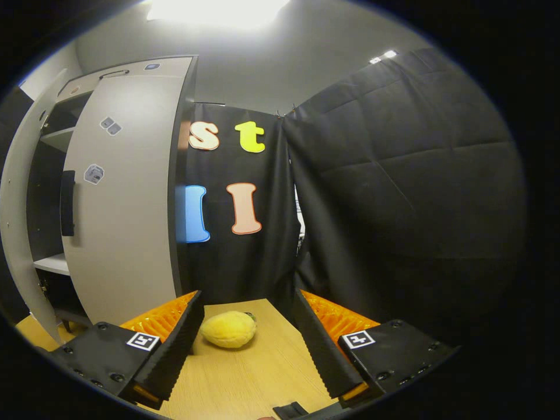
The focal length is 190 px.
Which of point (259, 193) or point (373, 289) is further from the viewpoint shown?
point (259, 193)

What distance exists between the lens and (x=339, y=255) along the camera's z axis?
2.667 feet

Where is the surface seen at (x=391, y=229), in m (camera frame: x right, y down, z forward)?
(0.423, 0.078, 0.604)

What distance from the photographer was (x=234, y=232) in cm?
88.3

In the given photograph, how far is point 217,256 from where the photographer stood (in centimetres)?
83.4

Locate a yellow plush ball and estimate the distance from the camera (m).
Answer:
(228, 329), 0.465 m

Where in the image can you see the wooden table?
(246,379)

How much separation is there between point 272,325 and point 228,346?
9.44 inches

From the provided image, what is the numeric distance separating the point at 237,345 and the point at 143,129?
29.29 inches

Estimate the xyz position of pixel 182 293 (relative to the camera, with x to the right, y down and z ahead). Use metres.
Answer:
(-0.210, 0.213, 0.334)

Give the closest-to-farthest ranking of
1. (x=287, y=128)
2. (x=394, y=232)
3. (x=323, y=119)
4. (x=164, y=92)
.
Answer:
(x=164, y=92) < (x=394, y=232) < (x=323, y=119) < (x=287, y=128)

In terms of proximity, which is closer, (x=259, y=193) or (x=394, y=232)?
(x=394, y=232)

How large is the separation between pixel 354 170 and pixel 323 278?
59.7 centimetres

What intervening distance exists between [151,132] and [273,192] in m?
0.784

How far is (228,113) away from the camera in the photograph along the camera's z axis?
94.9 centimetres

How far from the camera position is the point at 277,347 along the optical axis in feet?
1.579

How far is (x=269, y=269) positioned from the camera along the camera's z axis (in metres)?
0.977

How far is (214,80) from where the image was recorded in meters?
1.004

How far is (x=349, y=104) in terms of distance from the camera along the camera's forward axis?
71.7 cm
